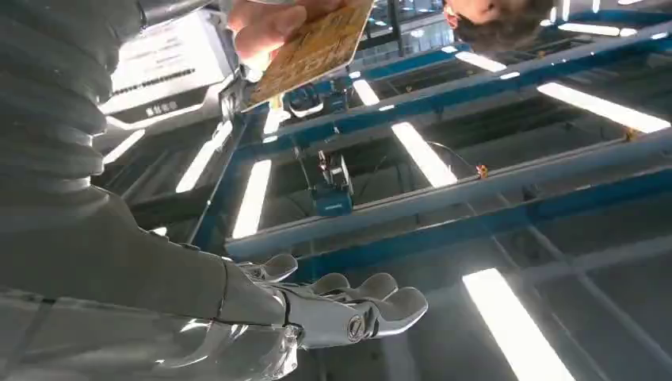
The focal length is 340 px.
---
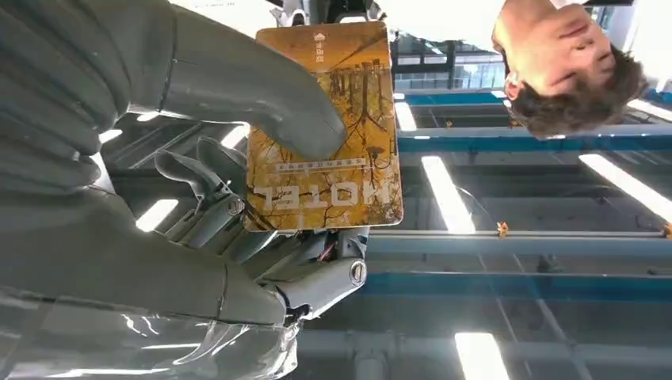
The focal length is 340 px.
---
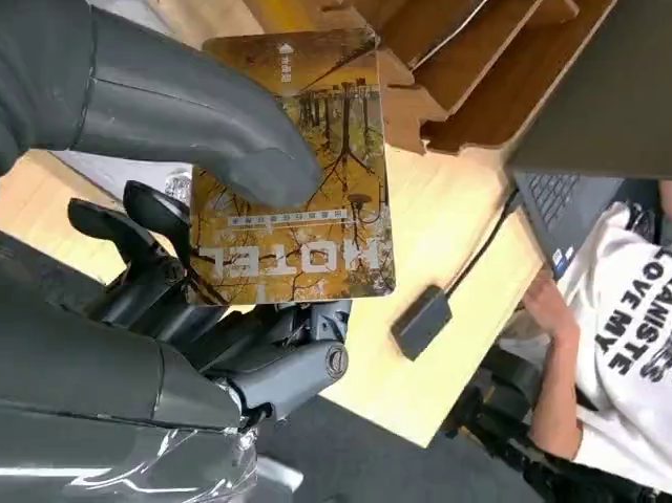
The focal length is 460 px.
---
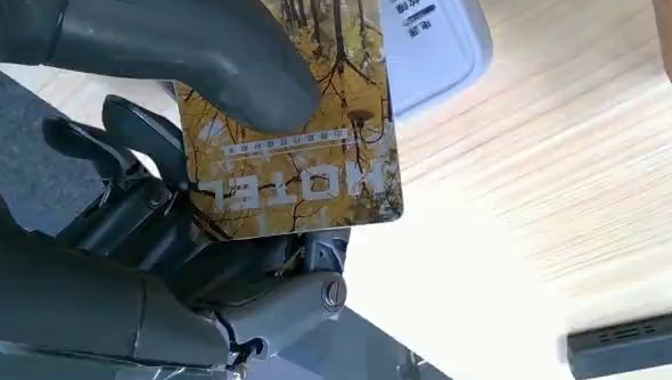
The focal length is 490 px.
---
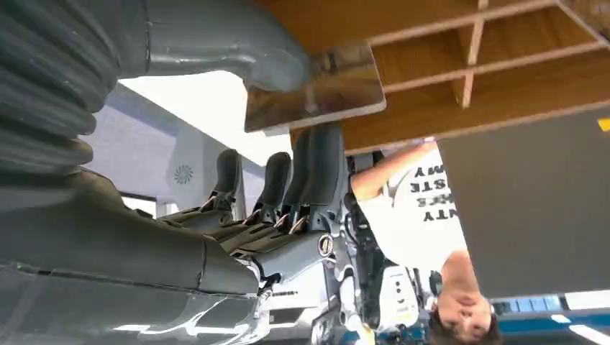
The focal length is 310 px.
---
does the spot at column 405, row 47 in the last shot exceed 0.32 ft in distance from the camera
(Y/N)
Y
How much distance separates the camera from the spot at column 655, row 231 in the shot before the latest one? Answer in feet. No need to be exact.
1 ft
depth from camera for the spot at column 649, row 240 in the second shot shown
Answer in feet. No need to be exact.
7 ft
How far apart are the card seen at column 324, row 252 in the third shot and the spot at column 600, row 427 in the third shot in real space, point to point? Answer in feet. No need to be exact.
3 ft
